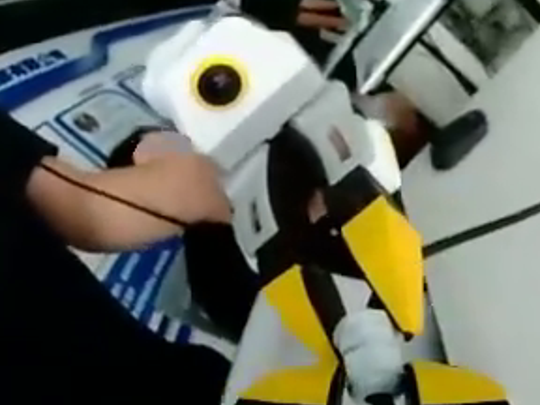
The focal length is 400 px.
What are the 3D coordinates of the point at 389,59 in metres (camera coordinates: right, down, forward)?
(0.170, -0.212, 0.538)

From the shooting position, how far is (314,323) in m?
0.147

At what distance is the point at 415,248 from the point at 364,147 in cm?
5.7

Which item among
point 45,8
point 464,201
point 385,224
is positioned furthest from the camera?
point 45,8

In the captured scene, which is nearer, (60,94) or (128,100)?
(60,94)

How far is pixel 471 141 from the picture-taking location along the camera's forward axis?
0.451 meters

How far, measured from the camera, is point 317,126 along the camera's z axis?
0.192 metres

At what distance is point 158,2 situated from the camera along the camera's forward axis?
3374mm

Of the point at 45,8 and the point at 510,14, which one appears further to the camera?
the point at 45,8

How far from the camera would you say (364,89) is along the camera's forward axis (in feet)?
1.851

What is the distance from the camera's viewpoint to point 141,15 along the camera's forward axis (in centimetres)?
308.7

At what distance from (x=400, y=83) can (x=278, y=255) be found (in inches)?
66.96

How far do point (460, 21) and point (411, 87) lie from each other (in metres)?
1.204

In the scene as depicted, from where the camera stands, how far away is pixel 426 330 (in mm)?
366

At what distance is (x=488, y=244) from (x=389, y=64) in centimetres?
31.7

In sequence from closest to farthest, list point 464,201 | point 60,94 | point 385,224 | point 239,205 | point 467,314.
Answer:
point 385,224 → point 239,205 → point 467,314 → point 464,201 → point 60,94

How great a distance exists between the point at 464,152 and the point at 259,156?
1.184 feet

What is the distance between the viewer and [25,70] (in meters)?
1.817

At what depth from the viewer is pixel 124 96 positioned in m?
2.289

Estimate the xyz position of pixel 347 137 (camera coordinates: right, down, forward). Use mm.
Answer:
(37, -31, 184)

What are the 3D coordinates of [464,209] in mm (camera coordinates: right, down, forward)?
(219, 10, 414)

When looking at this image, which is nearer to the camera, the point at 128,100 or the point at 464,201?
the point at 464,201

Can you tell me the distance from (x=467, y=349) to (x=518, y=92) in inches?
13.60
